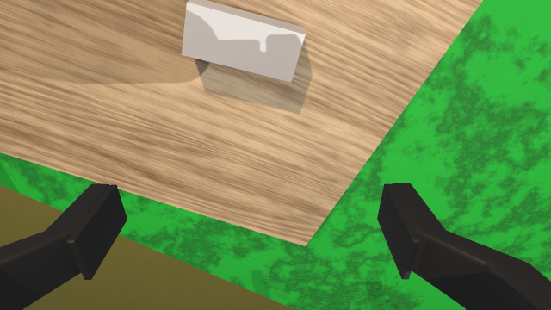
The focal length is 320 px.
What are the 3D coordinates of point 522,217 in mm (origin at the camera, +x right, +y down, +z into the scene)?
(254, 64, 328)

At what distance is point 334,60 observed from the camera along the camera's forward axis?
23.8cm

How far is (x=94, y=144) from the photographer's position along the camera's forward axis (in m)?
0.273

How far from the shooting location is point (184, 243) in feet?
1.119

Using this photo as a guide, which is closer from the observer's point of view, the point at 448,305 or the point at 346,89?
the point at 346,89

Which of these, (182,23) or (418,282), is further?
(418,282)

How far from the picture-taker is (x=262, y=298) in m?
1.905

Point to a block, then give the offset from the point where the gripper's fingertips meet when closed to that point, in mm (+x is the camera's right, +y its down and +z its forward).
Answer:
[241,40], offset (-12, -92, 81)

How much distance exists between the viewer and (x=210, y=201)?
0.309 metres

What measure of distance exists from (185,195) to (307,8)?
19.8 centimetres

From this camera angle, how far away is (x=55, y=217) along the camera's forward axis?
5.031 feet

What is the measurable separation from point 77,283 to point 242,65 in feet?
6.874

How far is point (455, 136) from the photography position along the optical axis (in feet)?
0.902

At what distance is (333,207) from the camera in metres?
0.317

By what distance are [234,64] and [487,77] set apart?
0.642 feet

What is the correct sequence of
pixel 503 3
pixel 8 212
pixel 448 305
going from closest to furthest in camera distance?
pixel 503 3 → pixel 448 305 → pixel 8 212

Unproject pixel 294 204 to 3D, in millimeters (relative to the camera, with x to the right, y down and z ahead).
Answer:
(18, 49, 313)

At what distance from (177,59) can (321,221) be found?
20.5 cm
